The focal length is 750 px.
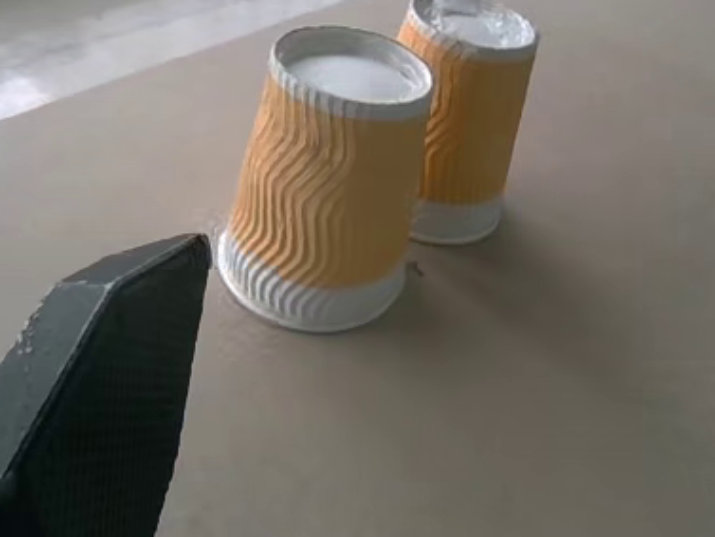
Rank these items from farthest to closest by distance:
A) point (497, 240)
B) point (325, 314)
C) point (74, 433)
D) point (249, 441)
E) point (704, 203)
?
point (704, 203)
point (497, 240)
point (325, 314)
point (249, 441)
point (74, 433)

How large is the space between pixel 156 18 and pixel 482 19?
198 mm

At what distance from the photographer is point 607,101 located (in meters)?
0.44

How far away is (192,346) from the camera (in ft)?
0.31

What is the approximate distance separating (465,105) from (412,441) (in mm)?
124

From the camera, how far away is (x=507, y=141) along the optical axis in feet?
0.96

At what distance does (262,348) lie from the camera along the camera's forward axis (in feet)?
0.79

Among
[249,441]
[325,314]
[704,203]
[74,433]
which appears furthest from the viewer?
[704,203]

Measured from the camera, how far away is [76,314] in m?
0.07

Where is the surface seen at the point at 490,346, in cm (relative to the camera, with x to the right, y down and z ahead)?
(4.7, 2.7, 26.6)

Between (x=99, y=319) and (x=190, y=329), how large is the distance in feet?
0.07

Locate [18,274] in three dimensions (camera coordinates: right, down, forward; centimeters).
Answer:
(-10.6, 0.2, 24.2)

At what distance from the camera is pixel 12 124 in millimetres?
303

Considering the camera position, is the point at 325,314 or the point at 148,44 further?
the point at 148,44

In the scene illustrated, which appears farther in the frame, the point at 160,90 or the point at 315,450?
the point at 160,90

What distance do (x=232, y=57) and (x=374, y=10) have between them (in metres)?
0.13

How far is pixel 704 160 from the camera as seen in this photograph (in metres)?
0.41

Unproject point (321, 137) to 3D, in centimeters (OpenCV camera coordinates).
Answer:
(-1.1, -3.9, 22.3)

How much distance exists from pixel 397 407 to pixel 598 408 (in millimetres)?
71

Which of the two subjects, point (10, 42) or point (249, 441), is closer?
point (249, 441)

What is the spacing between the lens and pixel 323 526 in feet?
0.66

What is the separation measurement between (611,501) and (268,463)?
0.10 metres

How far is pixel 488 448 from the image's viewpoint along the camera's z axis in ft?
0.76
